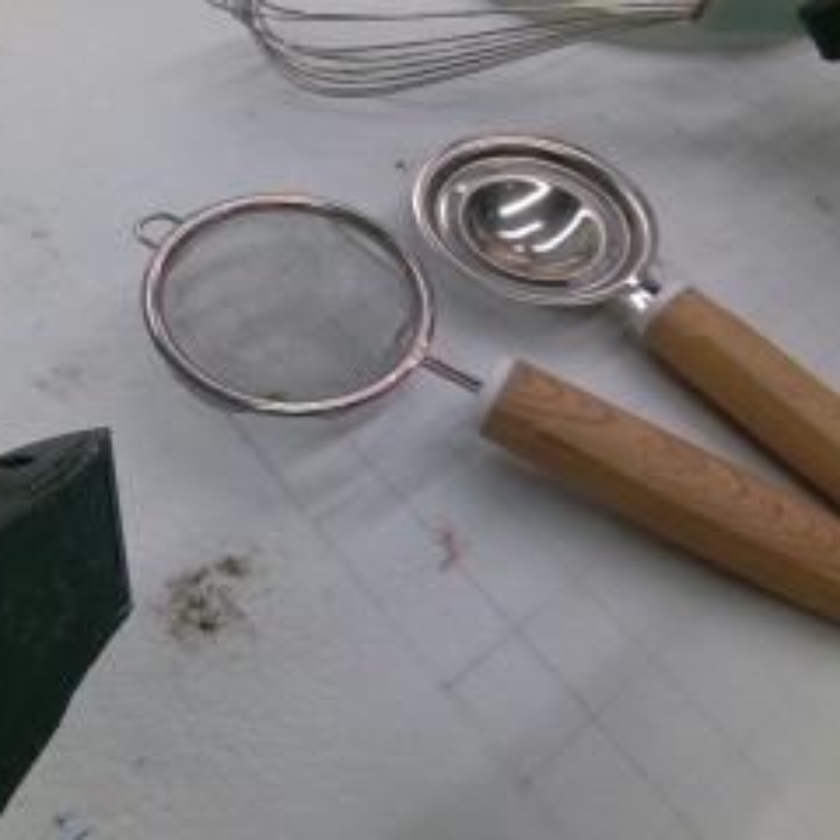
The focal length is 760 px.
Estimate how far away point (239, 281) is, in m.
0.217
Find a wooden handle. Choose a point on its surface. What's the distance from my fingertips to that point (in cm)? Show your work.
Where the fingertips would meet: at (474, 469), depth ≈ 11.4 cm
Wooden handle: at (663, 481), depth ≈ 16.7 cm
Forward = object depth − fingertip depth = 16.7 − 11.4 = 5.3 cm
Right of the fingertips ≈ 4.6 cm
Down from the fingertips ≈ 0.6 cm
Total distance = √(forward² + right² + down²) = √(5.3² + 4.6² + 0.6²) = 7.0 cm
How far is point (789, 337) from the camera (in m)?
0.224
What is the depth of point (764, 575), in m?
0.167
